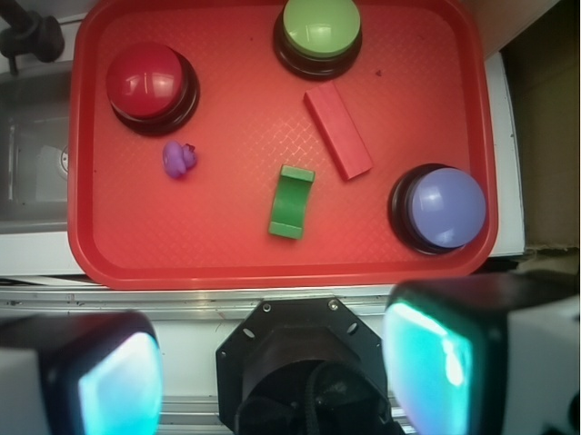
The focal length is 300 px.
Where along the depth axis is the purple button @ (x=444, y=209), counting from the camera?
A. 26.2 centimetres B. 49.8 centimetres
A.
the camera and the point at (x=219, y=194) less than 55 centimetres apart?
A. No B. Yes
B.
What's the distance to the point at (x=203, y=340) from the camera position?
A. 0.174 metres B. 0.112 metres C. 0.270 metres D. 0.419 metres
C.
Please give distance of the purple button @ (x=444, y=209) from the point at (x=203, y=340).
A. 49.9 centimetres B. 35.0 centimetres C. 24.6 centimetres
C.
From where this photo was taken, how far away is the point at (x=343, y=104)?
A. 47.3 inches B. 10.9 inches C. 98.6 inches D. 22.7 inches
B.
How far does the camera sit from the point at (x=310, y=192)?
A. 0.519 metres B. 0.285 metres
B.
